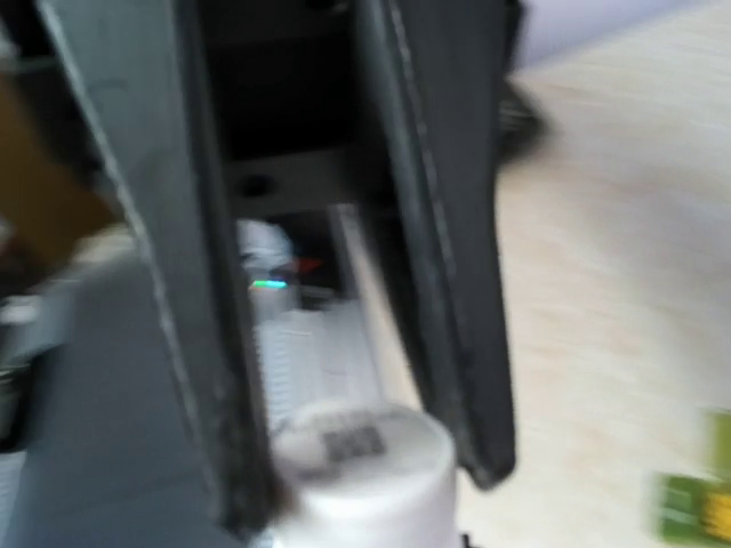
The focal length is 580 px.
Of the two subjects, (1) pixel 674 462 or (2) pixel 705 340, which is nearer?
(1) pixel 674 462

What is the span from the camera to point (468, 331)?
0.07 metres

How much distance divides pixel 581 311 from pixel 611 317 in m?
0.03

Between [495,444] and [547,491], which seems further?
[547,491]

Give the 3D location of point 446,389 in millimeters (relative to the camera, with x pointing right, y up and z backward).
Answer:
(10, -14, -70)

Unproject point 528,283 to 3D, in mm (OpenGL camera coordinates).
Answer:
(145, -8, -493)

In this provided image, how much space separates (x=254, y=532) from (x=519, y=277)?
464 millimetres

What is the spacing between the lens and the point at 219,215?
2.63 inches

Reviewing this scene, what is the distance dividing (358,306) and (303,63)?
1.535ft

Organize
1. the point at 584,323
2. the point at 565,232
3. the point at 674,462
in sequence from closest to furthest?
the point at 674,462, the point at 584,323, the point at 565,232

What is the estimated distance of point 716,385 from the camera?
1.182ft

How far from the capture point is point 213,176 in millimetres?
67

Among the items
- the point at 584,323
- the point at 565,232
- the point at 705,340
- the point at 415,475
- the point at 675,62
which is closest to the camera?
the point at 415,475

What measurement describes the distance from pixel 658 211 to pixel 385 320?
0.27 m

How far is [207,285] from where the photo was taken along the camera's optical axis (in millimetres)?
64

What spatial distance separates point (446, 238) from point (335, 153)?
52 mm

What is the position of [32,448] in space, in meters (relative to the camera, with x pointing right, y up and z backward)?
(-0.382, -0.203, -0.611)

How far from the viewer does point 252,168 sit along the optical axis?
0.379 ft

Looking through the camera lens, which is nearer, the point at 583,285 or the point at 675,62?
the point at 583,285

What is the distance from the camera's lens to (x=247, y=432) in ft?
0.21

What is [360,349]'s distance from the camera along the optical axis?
519mm

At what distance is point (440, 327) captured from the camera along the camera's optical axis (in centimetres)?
6.8

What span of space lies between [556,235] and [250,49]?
468 mm
